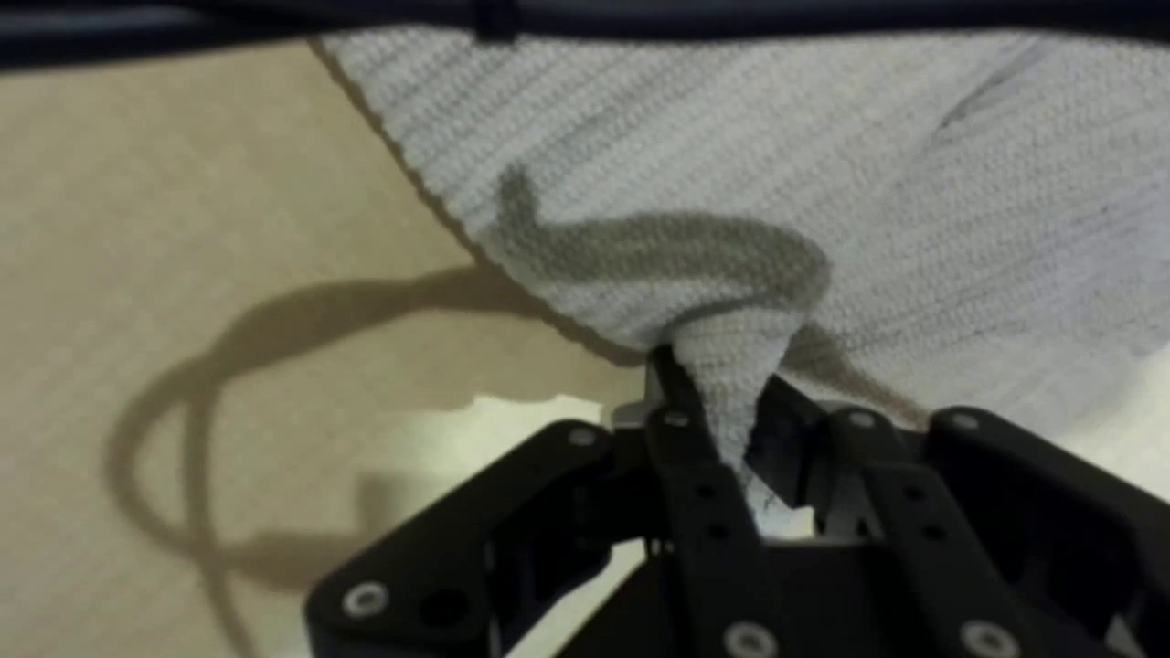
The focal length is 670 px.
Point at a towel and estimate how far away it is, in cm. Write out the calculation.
Pixel: (855, 213)
Endpoints: (745, 446), (748, 44)
Span in pixels = sqrt((748 - 745)**2 + (446 - 44)**2) = 402 px
True span ~ 8.9 cm
Distance from the camera = focal length * true span / span in pixels = 670 * 8.9 / 402 = 14.8 cm
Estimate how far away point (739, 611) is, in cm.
7.3
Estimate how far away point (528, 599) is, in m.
0.107
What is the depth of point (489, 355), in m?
0.163
